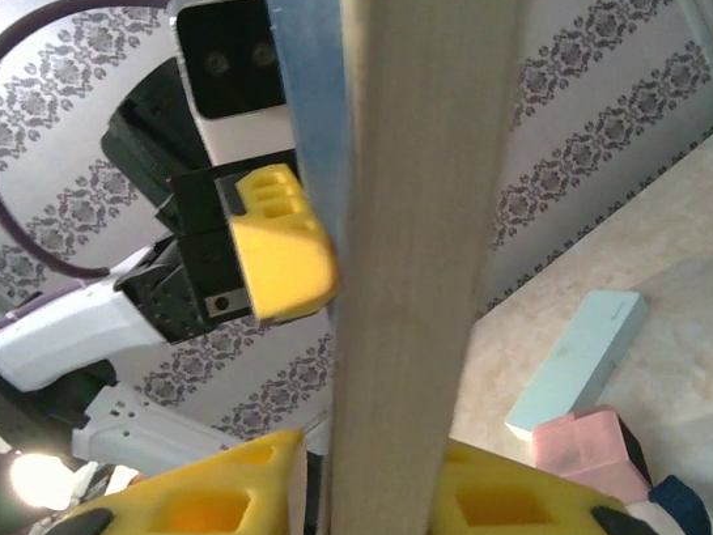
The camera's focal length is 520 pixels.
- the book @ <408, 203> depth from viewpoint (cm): 4.5
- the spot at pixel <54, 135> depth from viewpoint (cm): 64.6
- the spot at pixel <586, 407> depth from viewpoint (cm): 50.8
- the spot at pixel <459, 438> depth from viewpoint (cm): 60.1
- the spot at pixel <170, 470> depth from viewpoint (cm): 43.3
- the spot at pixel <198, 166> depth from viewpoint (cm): 26.4
